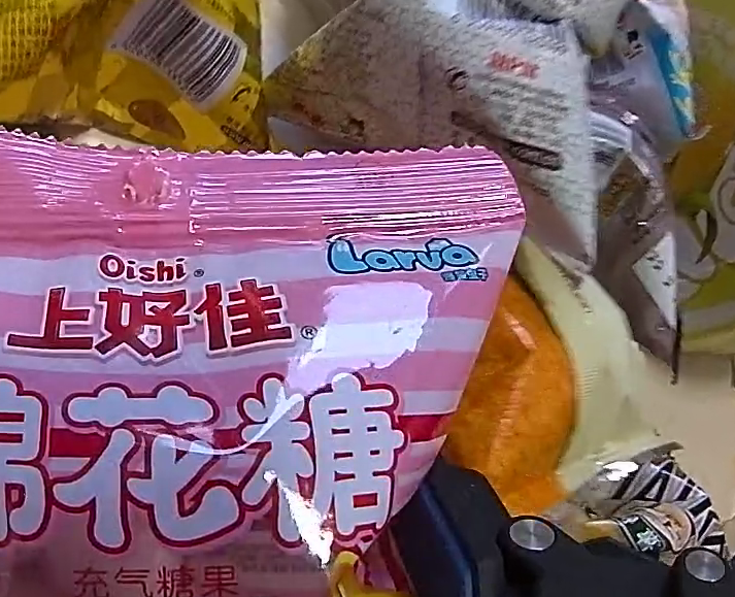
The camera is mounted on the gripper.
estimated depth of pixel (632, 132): 202 mm
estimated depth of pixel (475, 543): 85 mm
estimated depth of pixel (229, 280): 87 mm
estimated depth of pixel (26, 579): 70 mm
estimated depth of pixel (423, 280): 95 mm
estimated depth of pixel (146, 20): 135 mm
